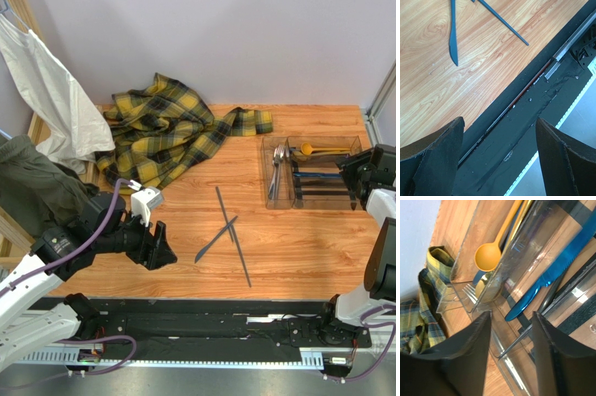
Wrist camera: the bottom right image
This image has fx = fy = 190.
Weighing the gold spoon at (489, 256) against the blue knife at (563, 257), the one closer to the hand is the blue knife.
